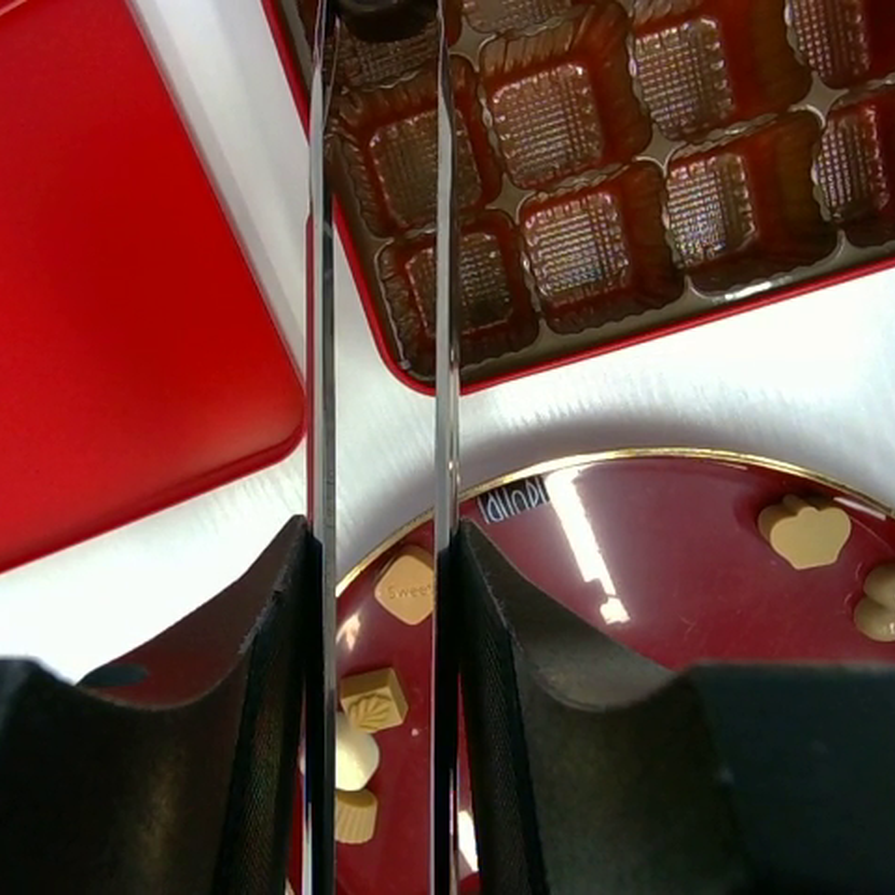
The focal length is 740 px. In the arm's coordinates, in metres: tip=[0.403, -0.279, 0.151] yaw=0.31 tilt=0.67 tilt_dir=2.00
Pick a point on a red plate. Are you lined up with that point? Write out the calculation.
Red plate: at (43, 353)
Spot straight below the gripper: (417, 424)
Gap right in the picture: about -0.146 m
Gap up in the picture: about 0.025 m
Picture right, in the arm's axes = (cos(yaw), sin(yaw)) = (cos(0.31), sin(0.31)) = (0.952, 0.305)
Picture up, in the arm's axes = (-sin(yaw), cos(yaw)) = (-0.305, 0.952)
Move = gap right * picture right + gap up * picture up = -0.146 * (0.952, 0.305) + 0.025 * (-0.305, 0.952) = (-0.147, -0.021) m
Target = tip + move = (0.403, -0.279) + (-0.147, -0.021) = (0.256, -0.300) m
Distance to move = sqrt((-0.147)^2 + (-0.021)^2) = 0.148 m
Lined up (within 0.02 m)? 0.148 >= 0.02, so no
